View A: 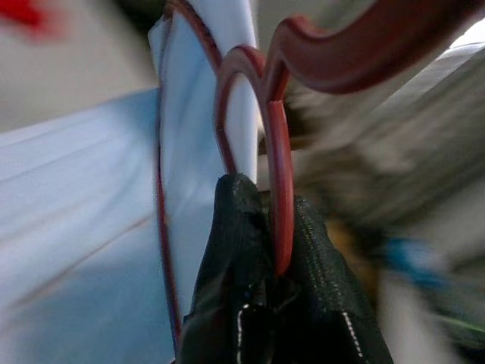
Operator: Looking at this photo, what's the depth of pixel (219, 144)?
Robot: About 13.3 cm.
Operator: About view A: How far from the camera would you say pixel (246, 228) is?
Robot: About 6.6 cm.
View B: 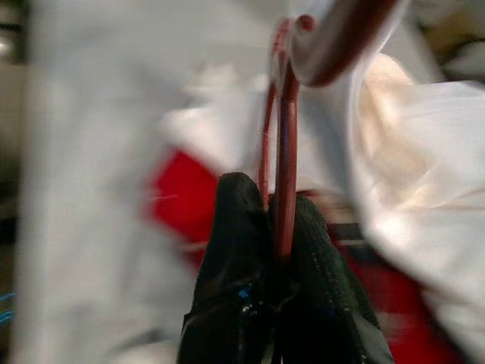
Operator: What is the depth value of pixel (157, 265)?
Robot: About 20.2 cm.
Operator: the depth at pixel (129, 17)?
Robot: About 27.9 cm.
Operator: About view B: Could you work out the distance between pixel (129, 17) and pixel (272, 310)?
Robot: About 30.2 cm.
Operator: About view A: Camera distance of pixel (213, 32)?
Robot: About 12.8 cm.
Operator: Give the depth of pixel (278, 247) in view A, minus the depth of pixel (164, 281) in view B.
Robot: -13.7 cm.
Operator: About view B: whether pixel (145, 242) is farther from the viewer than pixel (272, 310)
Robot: Yes.
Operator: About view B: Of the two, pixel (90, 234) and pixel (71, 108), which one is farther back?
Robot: Pixel (71, 108).
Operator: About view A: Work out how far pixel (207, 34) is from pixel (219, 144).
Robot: About 4.8 cm.
